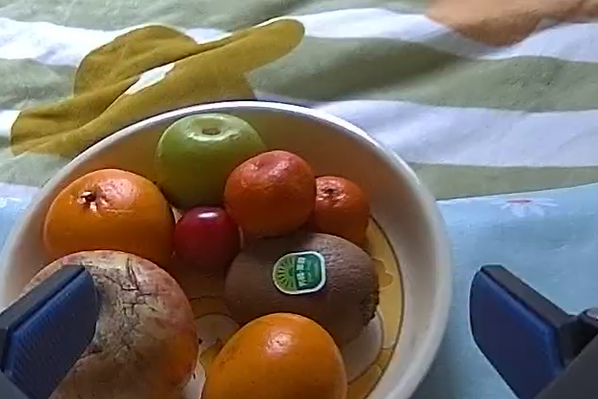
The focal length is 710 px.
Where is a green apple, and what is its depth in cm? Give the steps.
Position in the image: (209, 154)
Edges: (167, 196), (234, 115)
Span in pixels = √((234 - 167)² + (196 - 115)²) = 105 px
True span ≈ 4.9 cm
Distance from the camera = focal length · true span / span in pixels = 710 · 4.9 / 105 = 33.1 cm
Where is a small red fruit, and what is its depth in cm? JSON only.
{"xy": [207, 238], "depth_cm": 30.1}
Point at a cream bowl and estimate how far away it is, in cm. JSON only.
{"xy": [415, 196], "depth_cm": 30.8}
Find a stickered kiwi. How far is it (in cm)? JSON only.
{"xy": [302, 290], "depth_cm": 27.1}
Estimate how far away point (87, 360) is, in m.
0.230
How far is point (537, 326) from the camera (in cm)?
10.3
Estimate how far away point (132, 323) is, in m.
0.240
